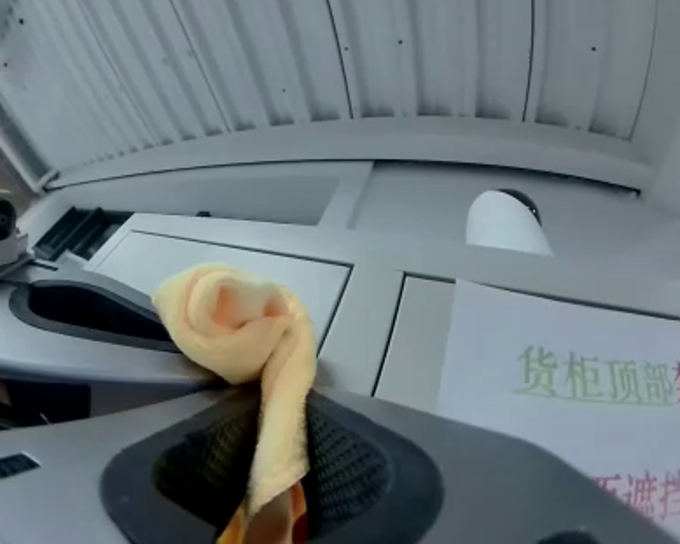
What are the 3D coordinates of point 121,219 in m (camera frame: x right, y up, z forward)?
(-2.104, 0.495, 1.980)

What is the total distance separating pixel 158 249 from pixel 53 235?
3.868 m

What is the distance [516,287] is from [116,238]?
360 millimetres

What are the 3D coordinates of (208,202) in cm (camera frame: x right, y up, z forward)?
(-77.7, 42.1, 141.6)

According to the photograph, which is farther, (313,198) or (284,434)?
(313,198)

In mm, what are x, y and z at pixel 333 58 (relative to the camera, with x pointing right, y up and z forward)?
(12, 869, 904)

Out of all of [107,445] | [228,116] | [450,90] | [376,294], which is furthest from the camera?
[228,116]

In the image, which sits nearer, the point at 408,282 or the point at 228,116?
the point at 408,282

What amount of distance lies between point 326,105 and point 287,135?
23.1 cm

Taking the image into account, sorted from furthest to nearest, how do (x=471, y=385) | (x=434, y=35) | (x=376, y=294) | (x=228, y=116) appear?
(x=228, y=116)
(x=434, y=35)
(x=376, y=294)
(x=471, y=385)

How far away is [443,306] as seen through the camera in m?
0.135

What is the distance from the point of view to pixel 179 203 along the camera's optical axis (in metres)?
1.525

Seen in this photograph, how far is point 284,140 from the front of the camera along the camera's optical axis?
44.63 inches

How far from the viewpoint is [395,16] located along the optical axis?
0.728 meters

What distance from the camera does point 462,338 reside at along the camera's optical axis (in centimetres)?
12.3

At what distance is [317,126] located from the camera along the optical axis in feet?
3.715

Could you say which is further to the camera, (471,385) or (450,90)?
(450,90)

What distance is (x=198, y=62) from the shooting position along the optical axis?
97.1cm

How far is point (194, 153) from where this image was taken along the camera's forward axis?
52.52 inches

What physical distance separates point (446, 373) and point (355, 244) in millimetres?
91

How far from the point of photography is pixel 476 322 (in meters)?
0.126

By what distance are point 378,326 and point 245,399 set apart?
0.235 ft

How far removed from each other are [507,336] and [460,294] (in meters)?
0.031
